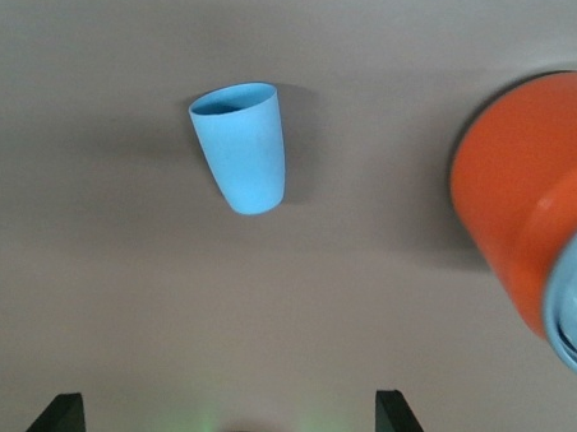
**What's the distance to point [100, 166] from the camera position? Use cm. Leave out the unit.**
50.2

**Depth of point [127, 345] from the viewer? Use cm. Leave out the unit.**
61.9

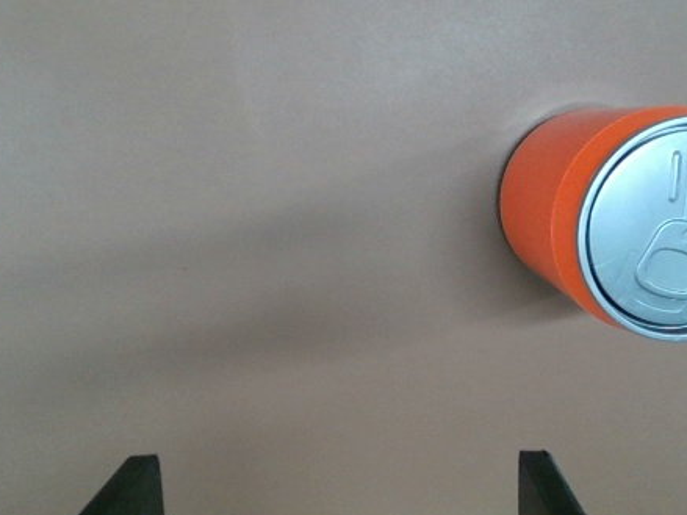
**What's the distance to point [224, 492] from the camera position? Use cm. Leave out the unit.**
70.5

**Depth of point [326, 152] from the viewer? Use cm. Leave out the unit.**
61.3

